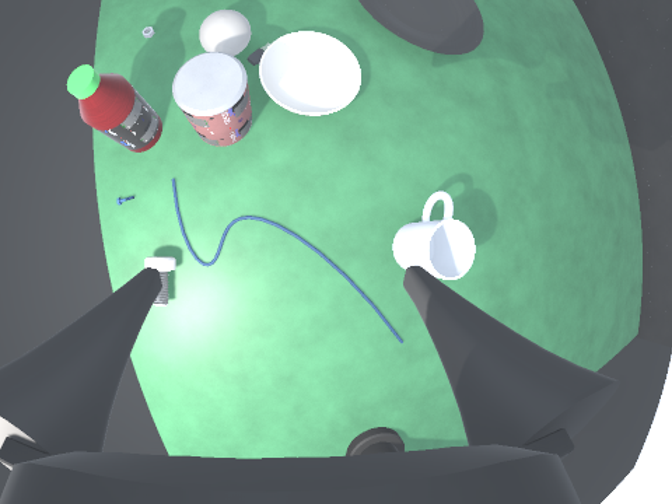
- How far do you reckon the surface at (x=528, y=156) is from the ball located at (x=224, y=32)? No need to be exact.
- 50 centimetres
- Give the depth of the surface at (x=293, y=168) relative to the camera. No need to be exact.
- 37 centimetres
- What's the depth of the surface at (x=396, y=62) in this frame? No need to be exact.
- 39 centimetres
